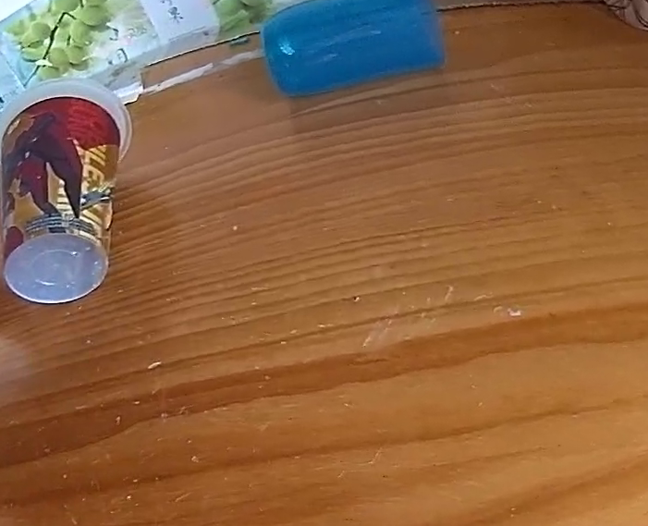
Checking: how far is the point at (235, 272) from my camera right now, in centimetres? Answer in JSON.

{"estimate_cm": 27}

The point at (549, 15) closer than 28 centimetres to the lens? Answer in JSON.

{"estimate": false}

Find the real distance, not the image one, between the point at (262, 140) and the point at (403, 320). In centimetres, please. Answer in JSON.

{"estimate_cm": 16}

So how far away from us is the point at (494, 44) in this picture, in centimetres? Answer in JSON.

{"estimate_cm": 36}

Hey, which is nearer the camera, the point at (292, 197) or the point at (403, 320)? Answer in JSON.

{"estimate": "point at (403, 320)"}

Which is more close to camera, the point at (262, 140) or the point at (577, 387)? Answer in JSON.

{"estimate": "point at (577, 387)"}

